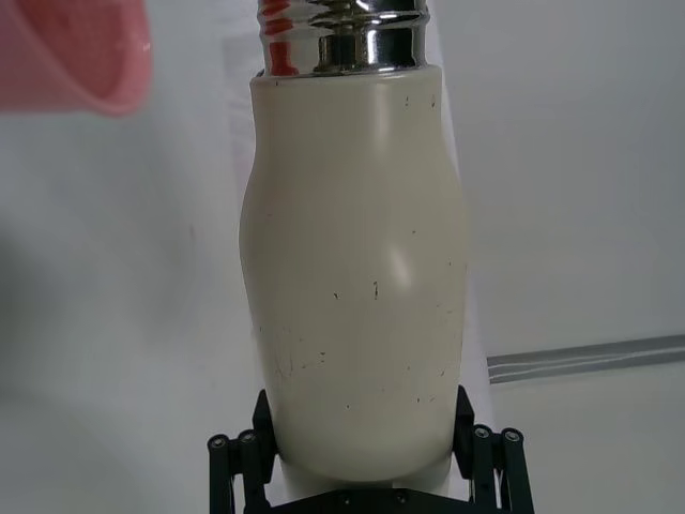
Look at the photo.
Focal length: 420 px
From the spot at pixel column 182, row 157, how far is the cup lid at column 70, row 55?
Around 269 millimeters.
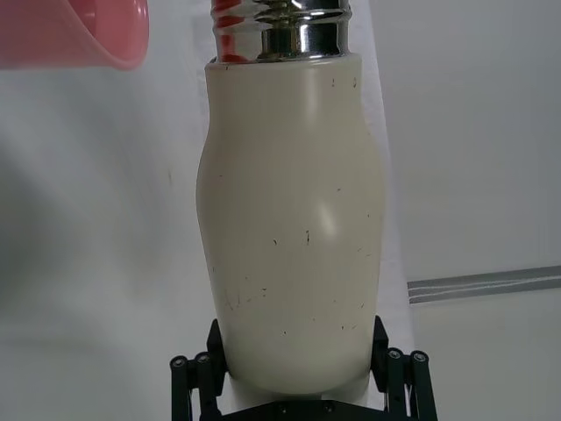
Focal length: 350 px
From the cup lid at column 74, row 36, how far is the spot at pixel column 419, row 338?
Around 811 millimeters.
